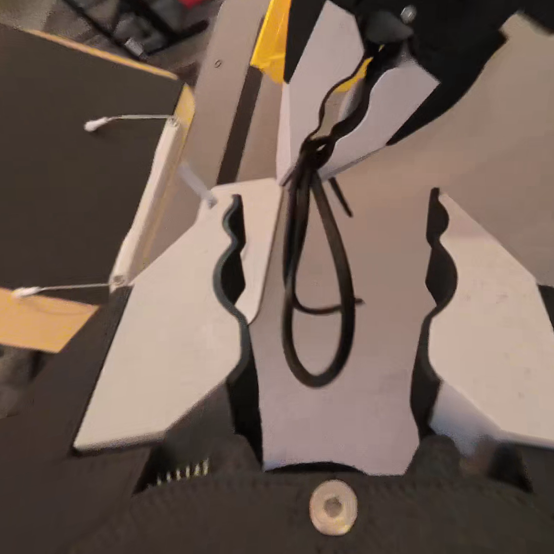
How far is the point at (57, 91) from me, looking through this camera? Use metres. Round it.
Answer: 0.47 metres from the camera.
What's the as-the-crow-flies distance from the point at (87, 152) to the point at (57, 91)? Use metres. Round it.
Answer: My estimate is 0.08 metres.
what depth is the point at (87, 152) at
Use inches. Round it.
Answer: Looks like 18 inches.
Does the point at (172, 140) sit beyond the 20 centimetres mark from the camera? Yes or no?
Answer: Yes.
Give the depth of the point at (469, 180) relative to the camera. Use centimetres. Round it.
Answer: Approximately 40 centimetres.
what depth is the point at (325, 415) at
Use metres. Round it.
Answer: Roughly 0.44 metres.
